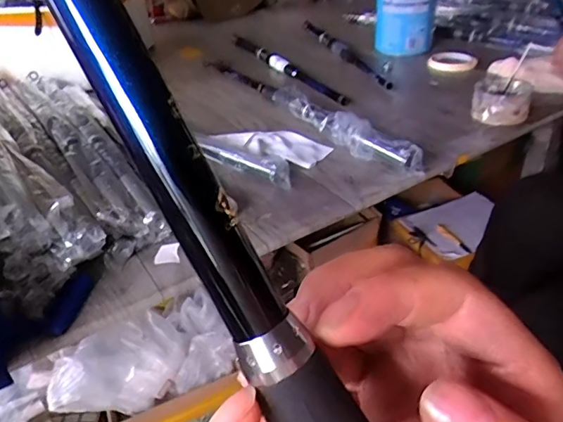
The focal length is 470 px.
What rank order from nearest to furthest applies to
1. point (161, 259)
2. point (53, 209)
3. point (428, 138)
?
point (53, 209) < point (161, 259) < point (428, 138)

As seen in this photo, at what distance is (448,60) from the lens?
936 millimetres

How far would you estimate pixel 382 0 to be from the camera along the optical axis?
96.4 centimetres

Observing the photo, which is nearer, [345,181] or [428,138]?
[345,181]

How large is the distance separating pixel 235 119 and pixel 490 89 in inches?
15.76

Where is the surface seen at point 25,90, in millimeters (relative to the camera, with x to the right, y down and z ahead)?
(-448, -212, 828)

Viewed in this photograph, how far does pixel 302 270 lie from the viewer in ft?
4.172

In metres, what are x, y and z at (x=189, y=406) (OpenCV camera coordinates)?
(-0.192, 0.408, 0.987)

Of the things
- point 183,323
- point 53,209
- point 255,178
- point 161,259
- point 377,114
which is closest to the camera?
point 53,209

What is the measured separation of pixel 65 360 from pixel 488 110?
853 mm

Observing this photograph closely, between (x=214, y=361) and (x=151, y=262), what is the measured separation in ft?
1.779

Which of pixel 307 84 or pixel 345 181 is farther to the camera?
pixel 307 84

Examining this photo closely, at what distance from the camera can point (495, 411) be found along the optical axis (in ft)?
0.380

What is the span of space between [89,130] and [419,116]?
0.506 metres

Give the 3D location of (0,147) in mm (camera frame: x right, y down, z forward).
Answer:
(-340, -77, 571)

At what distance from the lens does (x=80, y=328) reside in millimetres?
437

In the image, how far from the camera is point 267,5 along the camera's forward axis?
1.369m

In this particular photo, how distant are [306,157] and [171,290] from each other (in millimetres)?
282

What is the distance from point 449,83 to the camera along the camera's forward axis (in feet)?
2.709

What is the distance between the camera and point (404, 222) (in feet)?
4.391

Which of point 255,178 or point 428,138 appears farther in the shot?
point 428,138

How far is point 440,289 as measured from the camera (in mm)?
128

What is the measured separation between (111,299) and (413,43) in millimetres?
770
